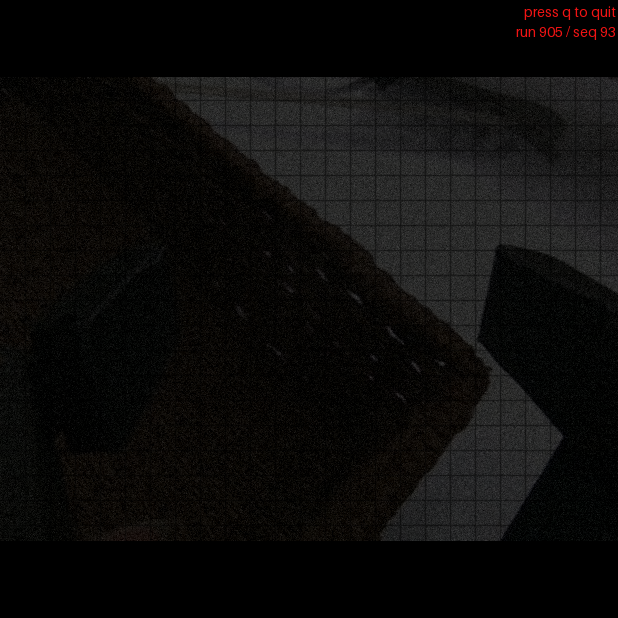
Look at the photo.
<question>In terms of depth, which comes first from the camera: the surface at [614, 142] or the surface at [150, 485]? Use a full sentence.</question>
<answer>Comparing the surface at [614, 142] with the surface at [150, 485], the nearer to the camera is the surface at [150, 485].</answer>
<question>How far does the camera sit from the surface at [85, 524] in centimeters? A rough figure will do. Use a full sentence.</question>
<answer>In camera coordinates, the surface at [85, 524] has a depth of 18 centimetres.</answer>
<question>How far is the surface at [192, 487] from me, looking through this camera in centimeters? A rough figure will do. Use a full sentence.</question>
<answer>The surface at [192, 487] lies at roughly 19 centimetres from the camera.</answer>
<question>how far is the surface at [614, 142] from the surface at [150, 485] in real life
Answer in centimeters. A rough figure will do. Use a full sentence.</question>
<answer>The surface at [614, 142] lies at a distance from the surface at [150, 485] of about 45 centimetres.</answer>
